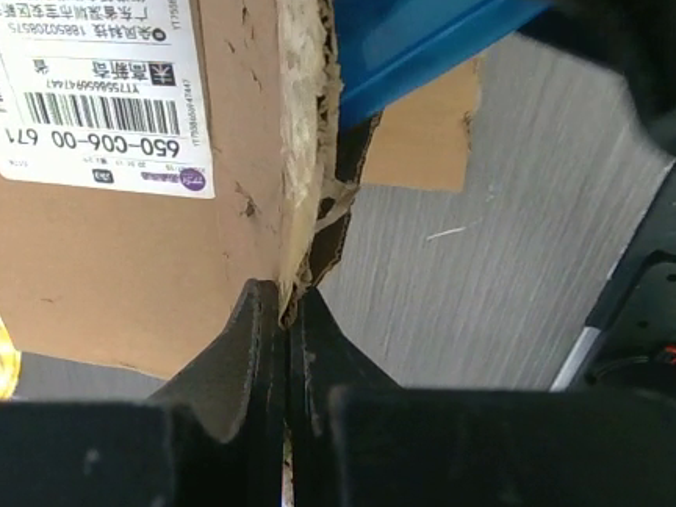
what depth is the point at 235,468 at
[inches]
approximately 1.9 in
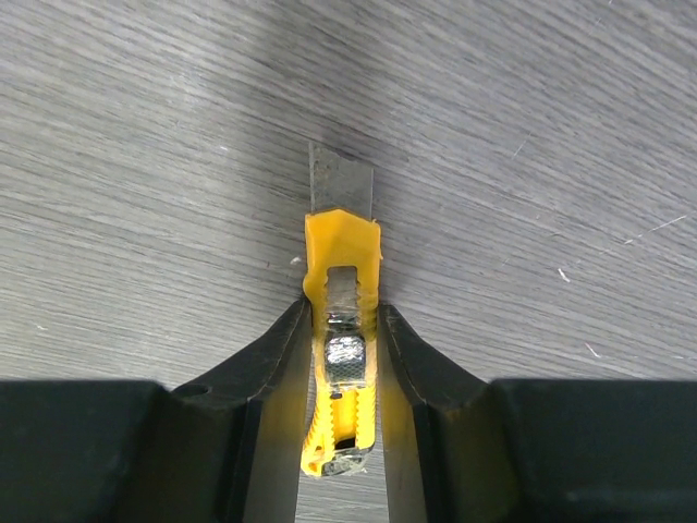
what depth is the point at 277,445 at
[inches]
approximately 3.0 in
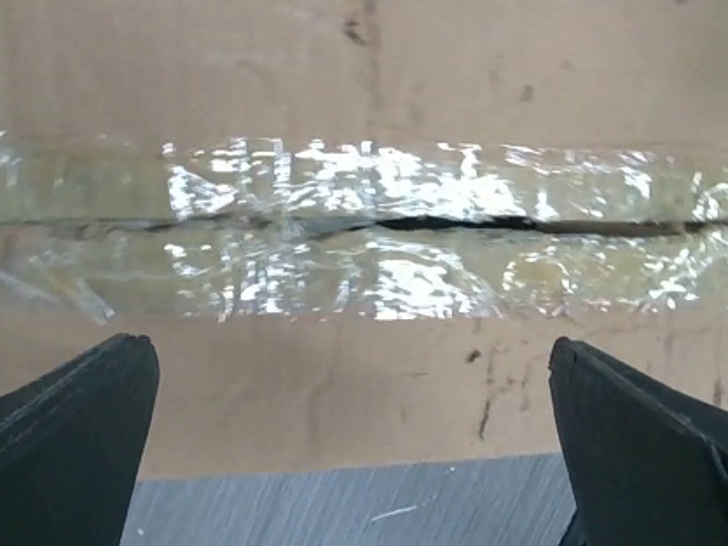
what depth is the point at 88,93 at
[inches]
approximately 7.5 in
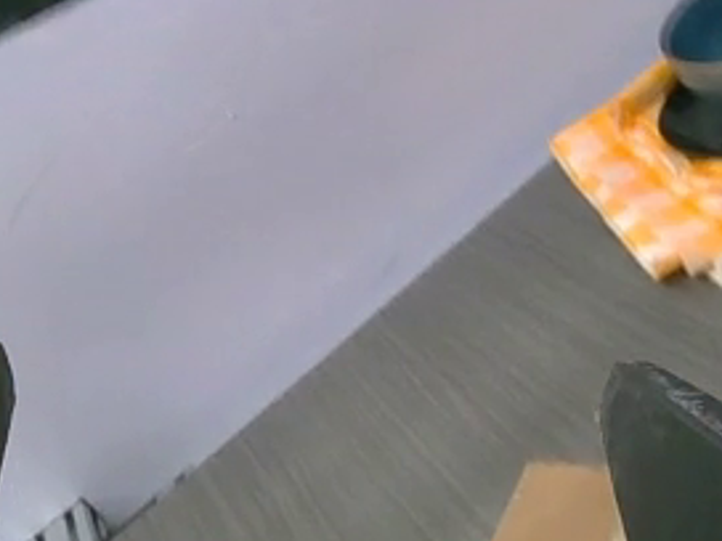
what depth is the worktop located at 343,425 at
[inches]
approximately 28.2 in
